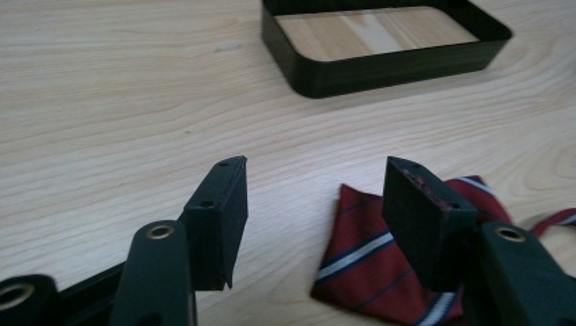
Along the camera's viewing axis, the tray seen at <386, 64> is 8.1 inches out.
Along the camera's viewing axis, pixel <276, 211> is 6.0 inches out.
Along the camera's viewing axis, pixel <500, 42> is 9.3 inches out.
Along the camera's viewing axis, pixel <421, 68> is 8.9 inches out.
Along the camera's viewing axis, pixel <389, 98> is 8.7 inches out.
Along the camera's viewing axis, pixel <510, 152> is 8.0 inches out.
